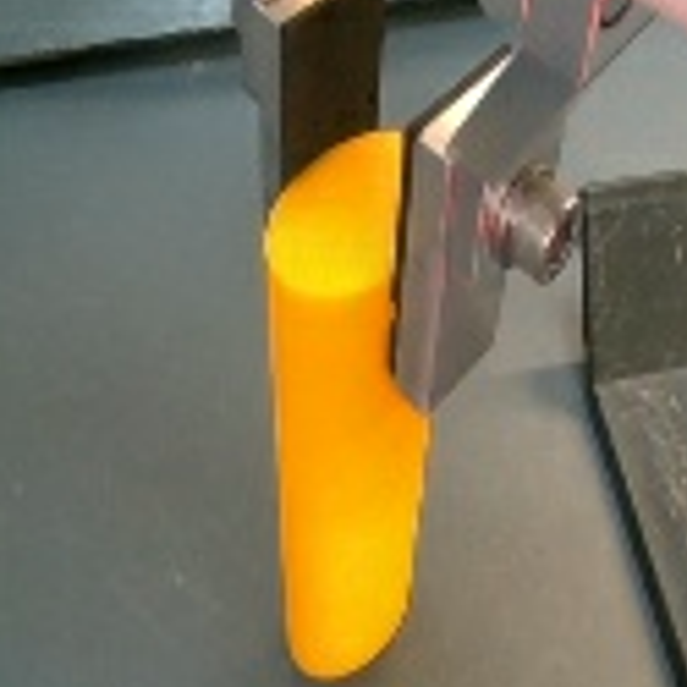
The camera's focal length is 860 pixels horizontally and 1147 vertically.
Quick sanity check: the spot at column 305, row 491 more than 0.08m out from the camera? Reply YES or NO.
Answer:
YES.
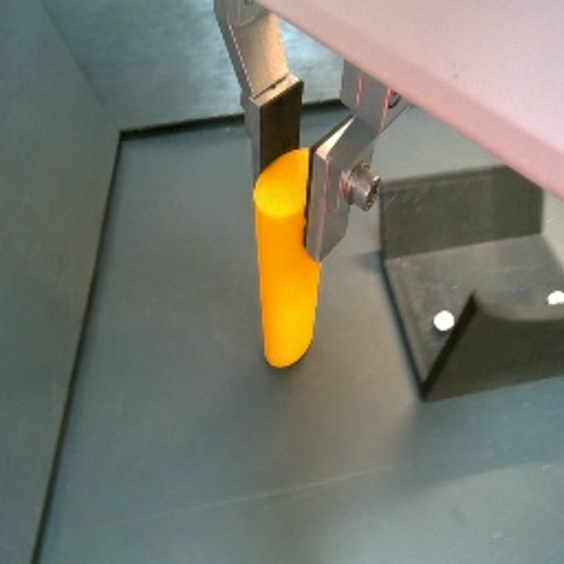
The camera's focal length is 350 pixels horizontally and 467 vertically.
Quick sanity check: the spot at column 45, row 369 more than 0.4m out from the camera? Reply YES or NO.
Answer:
NO.
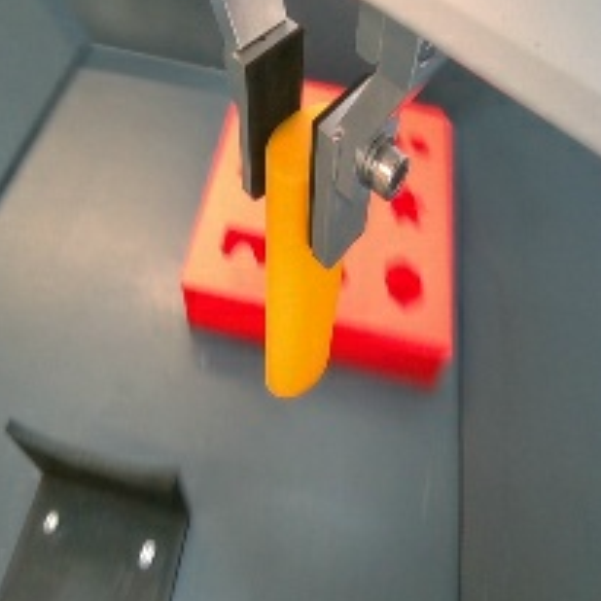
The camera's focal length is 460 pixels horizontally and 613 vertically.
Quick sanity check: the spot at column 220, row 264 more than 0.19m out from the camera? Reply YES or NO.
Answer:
YES.
